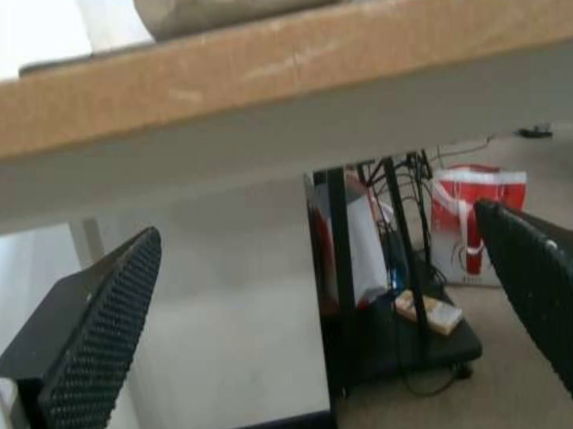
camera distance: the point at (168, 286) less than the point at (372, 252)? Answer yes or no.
yes

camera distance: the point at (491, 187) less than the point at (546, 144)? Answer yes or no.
yes

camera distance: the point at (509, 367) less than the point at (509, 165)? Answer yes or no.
yes

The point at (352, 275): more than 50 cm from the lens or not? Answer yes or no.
yes

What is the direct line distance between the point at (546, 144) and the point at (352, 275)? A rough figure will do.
224 cm

